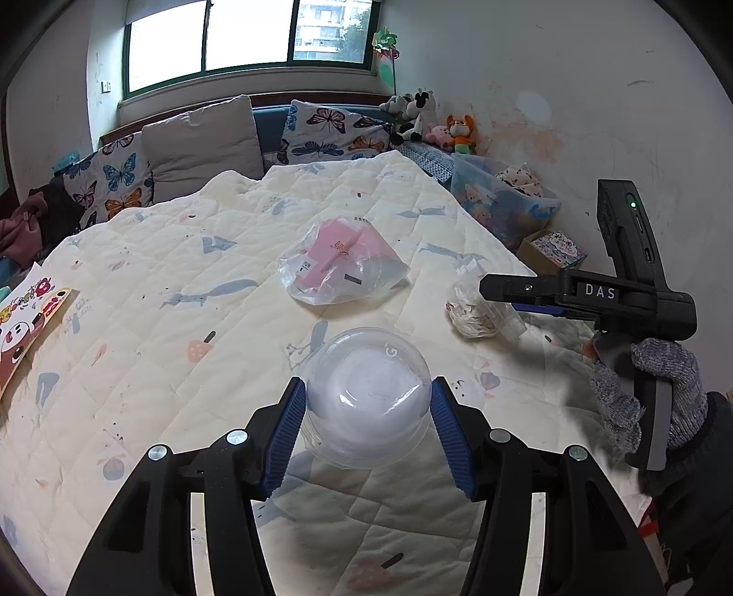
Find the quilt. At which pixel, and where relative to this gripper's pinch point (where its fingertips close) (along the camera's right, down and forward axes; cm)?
(160, 330), offset (-18.7, -1.7, 7.7)

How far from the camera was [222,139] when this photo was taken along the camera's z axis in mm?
1050

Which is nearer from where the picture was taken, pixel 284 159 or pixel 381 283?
pixel 381 283

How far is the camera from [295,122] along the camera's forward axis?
3.893 ft

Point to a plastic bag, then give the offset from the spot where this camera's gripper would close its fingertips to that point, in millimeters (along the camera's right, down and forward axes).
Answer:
(341, 268), offset (-19, -70, 98)

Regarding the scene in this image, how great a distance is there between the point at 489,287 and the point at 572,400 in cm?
14.9

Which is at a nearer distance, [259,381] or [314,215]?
[259,381]

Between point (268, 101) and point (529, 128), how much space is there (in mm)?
1493

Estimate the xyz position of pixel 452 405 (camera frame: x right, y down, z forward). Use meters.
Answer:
(0.032, 0.034, 0.096)

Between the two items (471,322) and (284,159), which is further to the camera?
(284,159)

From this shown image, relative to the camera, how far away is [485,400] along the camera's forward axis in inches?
7.87

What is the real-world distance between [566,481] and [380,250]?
22.3 cm

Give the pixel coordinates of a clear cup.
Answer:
(369, 404)

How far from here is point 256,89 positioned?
1.470 metres

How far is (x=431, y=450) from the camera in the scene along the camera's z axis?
17.0 centimetres

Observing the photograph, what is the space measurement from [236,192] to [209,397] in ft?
1.128

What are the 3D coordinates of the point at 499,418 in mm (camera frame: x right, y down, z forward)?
(103, 82, 189)

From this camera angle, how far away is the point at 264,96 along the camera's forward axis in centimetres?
130.1

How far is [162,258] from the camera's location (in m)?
0.275

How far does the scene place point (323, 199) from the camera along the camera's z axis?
400 millimetres
